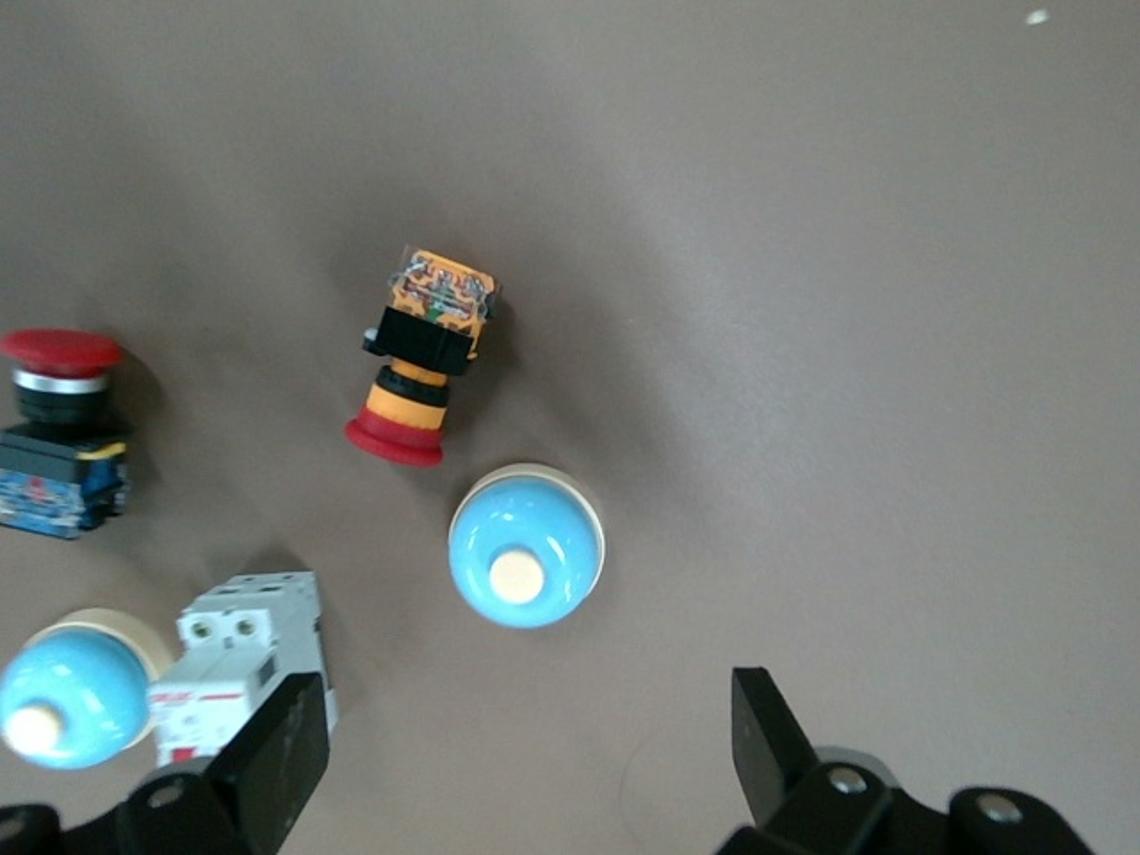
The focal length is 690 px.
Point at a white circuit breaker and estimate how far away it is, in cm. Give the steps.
Location: (252, 631)
Opposite edges: (162, 677), (322, 649)
Size in pixels = sqrt((322 - 162)**2 + (677 - 649)**2) = 162 px
Physical size ~ 6.3 cm
Depth = focal length * physical size / size in pixels = 690 * 6.3 / 162 = 26.8 cm
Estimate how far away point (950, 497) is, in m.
0.28
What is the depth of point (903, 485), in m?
0.28
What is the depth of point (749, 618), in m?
0.29
